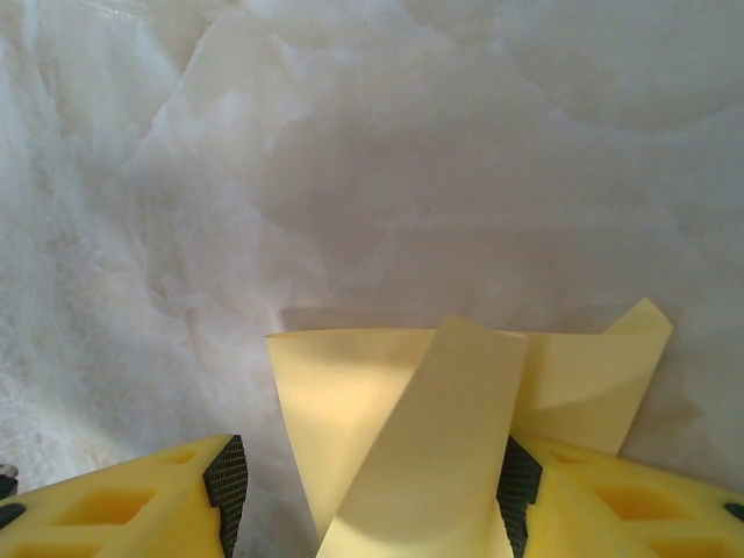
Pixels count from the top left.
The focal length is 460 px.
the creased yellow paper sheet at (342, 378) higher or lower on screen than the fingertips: higher
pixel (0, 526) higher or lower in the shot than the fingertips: lower
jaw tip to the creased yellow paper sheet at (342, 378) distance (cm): 2.5
